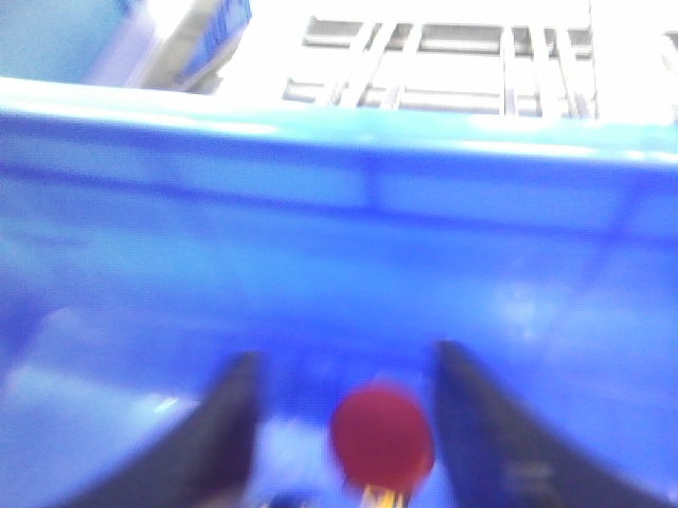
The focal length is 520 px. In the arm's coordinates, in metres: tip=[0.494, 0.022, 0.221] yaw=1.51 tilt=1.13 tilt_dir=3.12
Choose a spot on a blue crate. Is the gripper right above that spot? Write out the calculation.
Blue crate: at (182, 232)
Where the gripper would land: (370, 492)
Offset right in the picture ≈ -0.061 m
Offset up in the picture ≈ 0.079 m
Picture right, in the arm's axes = (cos(yaw), sin(yaw)) = (cos(1.51), sin(1.51)) = (0.061, 0.998)
Picture up, in the arm's axes = (-sin(yaw), cos(yaw)) = (-0.998, 0.061)
Move = offset right * picture right + offset up * picture up = -0.061 * (0.061, 0.998) + 0.079 * (-0.998, 0.061) = (-0.083, -0.056) m
Target = tip + move = (0.494, 0.022) + (-0.083, -0.056) = (0.411, -0.034) m
Length of the move = sqrt((-0.083)^2 + (-0.056)^2) = 0.100 m
Lined up (within 0.02 m)? 0.100 >= 0.02, so no
